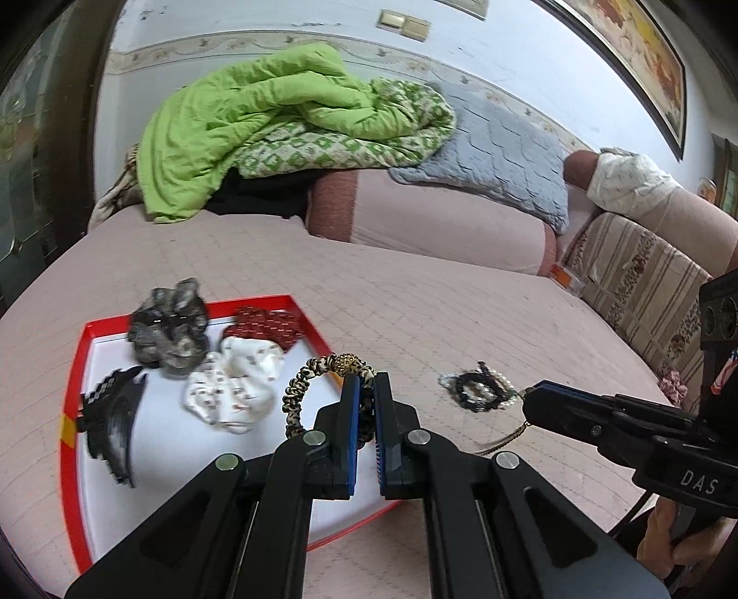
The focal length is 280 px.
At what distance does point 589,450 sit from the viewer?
248 mm

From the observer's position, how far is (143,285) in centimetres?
32.2

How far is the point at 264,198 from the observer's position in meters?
0.623

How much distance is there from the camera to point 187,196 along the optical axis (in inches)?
19.07

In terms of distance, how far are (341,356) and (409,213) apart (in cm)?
59.4

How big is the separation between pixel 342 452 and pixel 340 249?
1.801 ft

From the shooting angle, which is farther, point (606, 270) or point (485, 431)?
point (606, 270)

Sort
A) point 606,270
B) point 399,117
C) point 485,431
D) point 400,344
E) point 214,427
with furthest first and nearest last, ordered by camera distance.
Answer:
point 606,270 > point 399,117 > point 400,344 > point 485,431 > point 214,427

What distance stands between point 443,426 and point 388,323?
17.4cm

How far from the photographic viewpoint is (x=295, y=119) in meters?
0.592

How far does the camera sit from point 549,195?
0.742 metres

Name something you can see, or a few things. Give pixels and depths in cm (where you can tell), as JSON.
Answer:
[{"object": "grey scrunchie", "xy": [169, 334], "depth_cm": 21.1}, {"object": "green quilt", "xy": [258, 120], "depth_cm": 53.9}, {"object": "red-rimmed white tray", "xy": [74, 369]}, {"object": "red scrunchie", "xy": [265, 327], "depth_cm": 25.6}, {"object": "white scrunchie", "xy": [233, 385], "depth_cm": 18.7}, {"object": "leopard-print hair band", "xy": [295, 396]}]

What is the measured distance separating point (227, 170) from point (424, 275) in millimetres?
532

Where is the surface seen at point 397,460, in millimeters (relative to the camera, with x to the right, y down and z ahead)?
(9, 43, 71)

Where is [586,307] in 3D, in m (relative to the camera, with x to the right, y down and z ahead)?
(0.689, -0.004, 0.696)

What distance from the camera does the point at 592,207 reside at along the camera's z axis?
2.384 ft

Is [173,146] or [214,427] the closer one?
[214,427]

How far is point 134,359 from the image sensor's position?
0.214 m
